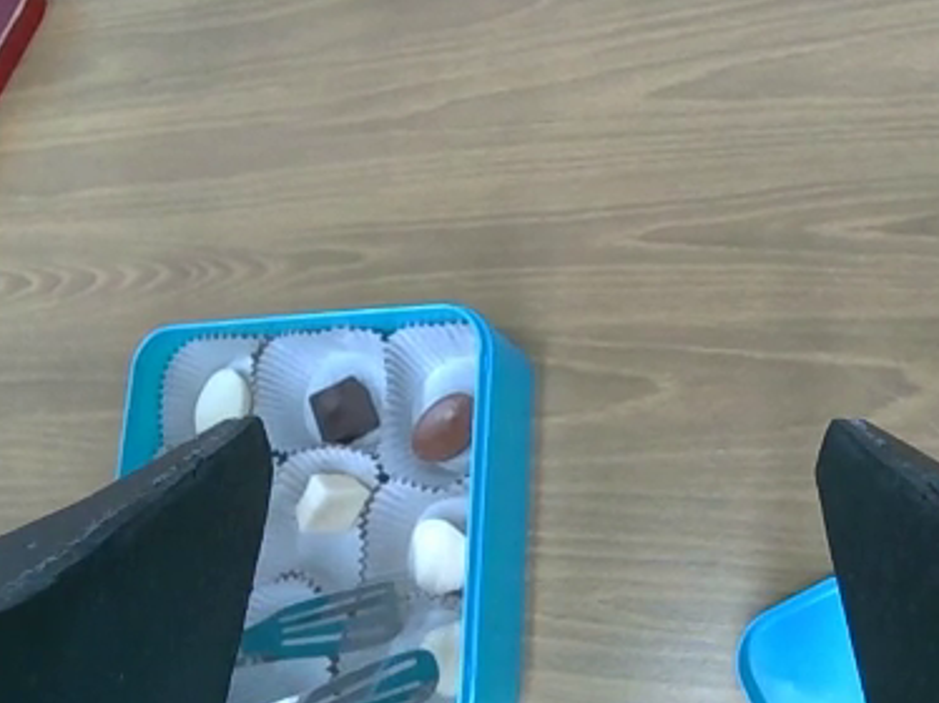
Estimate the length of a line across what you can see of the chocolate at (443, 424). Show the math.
Real size ≈ 2.9 cm
Opposite edges: (443, 397), (443, 460)
Size in the image = 460 - 397 = 63 px
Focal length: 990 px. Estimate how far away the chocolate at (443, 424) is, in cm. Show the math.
Distance = focal length × real size / size in the image = 990 × 2.9 / 63 = 45.6 cm
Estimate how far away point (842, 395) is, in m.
0.412
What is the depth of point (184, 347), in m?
0.488
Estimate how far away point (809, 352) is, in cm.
42.0
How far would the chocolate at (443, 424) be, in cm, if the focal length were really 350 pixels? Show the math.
Distance = focal length × real size / size in the image = 350 × 2.9 / 63 = 16.1 cm
